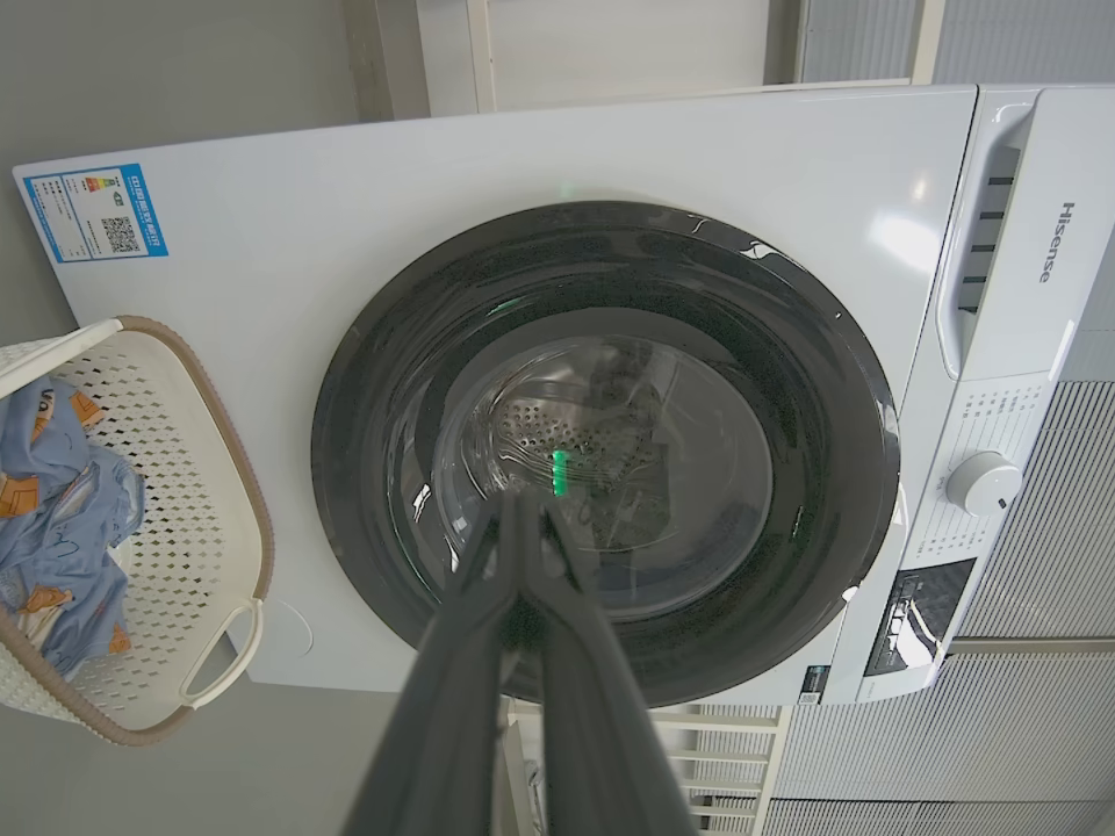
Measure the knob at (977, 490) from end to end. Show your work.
Physical size ≈ 5.2 cm
Edges: (963, 510), (1004, 456)
Size in pixels = √((1004 − 963)² + (510 − 456)²) = 68 px
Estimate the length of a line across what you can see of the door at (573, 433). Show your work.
Physical size ≈ 44.0 cm
Edges: (327, 372), (892, 513)
Size in pixels = √((892 − 327)² + (513 − 372)²) = 582 px
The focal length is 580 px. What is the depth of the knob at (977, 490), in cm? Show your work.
Distance from the camera = focal length × physical size / size in pixels = 580 × 5.2 / 68 = 44.4 cm
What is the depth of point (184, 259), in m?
0.425
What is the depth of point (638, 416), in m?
0.494
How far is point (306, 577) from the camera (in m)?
0.577
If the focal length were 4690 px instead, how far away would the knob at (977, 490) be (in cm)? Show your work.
Distance from the camera = focal length × physical size / size in pixels = 4690 × 5.2 / 68 = 358.6 cm
